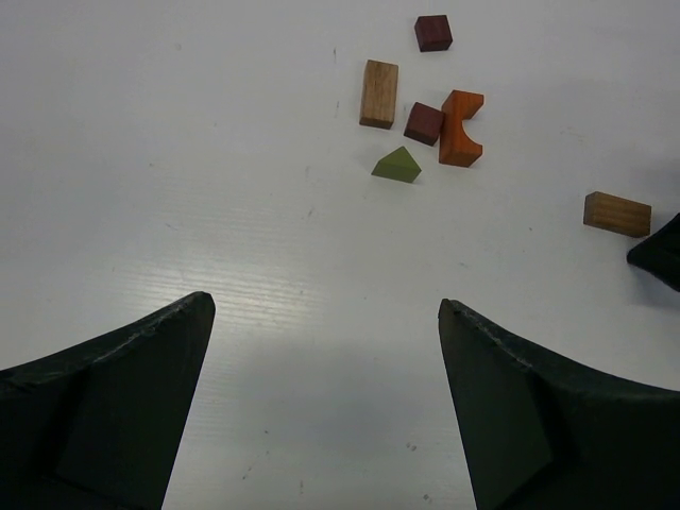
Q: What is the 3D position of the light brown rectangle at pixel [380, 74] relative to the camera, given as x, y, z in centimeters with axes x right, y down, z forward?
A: [3.7, -16.8, 37.9]
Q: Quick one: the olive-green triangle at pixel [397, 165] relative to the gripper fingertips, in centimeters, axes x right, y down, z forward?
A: [5.5, -9.5, 20.1]
